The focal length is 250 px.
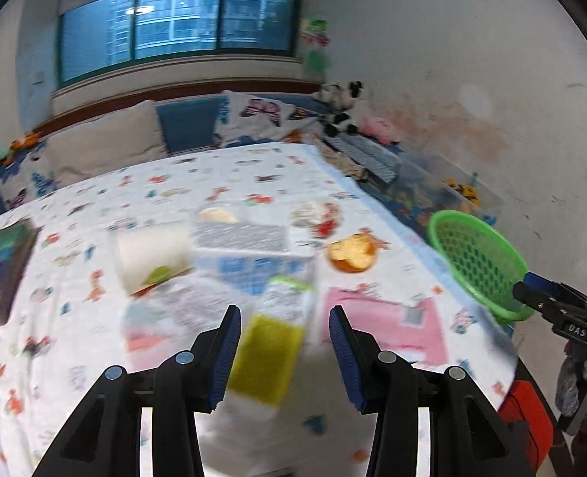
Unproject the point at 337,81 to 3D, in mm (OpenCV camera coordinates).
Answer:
(322, -1105, 1464)

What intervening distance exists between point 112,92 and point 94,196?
1.591 meters

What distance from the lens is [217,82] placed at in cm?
127.1

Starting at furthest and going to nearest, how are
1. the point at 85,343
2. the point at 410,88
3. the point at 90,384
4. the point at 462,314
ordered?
the point at 410,88 → the point at 462,314 → the point at 85,343 → the point at 90,384

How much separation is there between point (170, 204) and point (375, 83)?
1400mm

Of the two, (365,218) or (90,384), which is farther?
(365,218)

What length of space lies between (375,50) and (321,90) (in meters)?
0.447

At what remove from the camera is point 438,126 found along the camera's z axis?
0.959 m

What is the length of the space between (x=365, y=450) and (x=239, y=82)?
5.659 ft

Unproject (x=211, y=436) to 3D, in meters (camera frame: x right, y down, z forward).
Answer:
(-0.060, 0.149, 0.134)

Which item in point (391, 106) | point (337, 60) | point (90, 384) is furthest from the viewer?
point (337, 60)

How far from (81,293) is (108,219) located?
151 millimetres

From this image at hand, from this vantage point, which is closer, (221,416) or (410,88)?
(221,416)

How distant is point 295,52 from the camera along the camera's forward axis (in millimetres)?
1776

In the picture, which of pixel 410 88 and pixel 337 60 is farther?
pixel 337 60

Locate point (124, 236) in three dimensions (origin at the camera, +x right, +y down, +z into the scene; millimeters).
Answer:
(-165, -4, 200)

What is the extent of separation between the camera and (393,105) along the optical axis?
1.155m

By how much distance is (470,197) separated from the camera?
0.805 metres

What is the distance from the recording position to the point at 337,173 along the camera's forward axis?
50.8 cm

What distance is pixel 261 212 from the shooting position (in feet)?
1.199

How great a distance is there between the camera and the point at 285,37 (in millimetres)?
1667

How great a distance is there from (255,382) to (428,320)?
18.6 cm

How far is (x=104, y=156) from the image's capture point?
813mm
